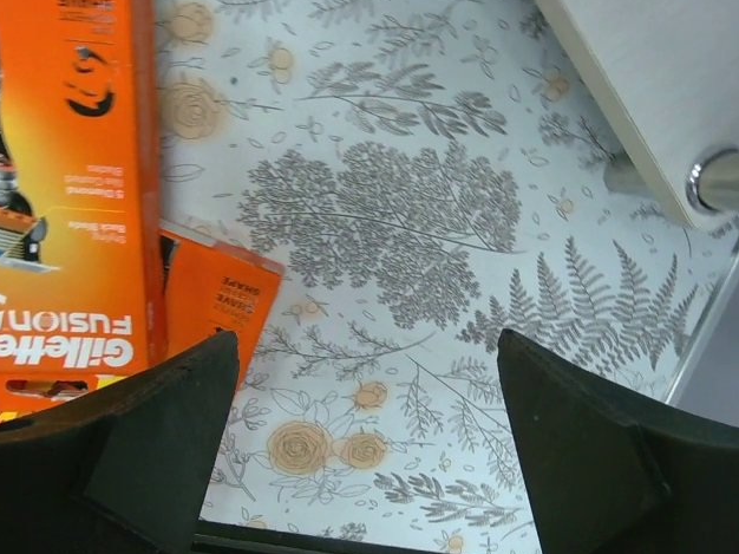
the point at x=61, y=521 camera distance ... 2.6 inches.
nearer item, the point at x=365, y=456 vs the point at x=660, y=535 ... The point at x=660, y=535.
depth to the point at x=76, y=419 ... 3.0 inches.
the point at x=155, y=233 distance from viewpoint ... 8.4 inches.
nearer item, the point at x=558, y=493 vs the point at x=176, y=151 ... The point at x=558, y=493.
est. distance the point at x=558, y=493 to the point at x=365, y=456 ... 8.3 inches.
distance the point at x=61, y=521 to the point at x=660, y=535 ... 3.4 inches.
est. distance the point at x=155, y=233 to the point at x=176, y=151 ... 1.9 inches.
